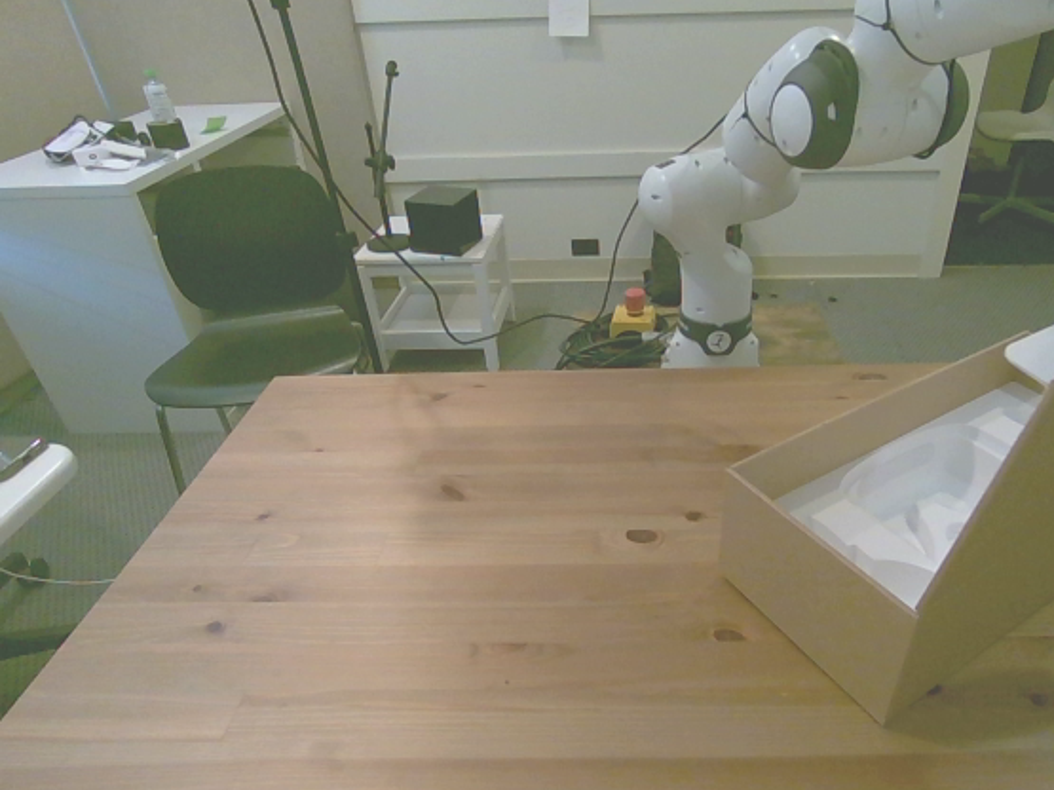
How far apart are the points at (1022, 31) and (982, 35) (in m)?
0.029
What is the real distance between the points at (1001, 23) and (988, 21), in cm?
1.0
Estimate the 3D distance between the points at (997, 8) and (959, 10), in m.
0.029
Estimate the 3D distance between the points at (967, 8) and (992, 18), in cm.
2.1
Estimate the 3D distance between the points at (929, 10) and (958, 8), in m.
0.028
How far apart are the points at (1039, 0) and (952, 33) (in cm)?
6.7
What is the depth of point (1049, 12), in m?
0.587
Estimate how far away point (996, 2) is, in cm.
58.7
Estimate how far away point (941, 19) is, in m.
0.625
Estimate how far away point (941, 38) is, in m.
0.643
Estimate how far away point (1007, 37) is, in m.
0.616
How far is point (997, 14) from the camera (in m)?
0.593
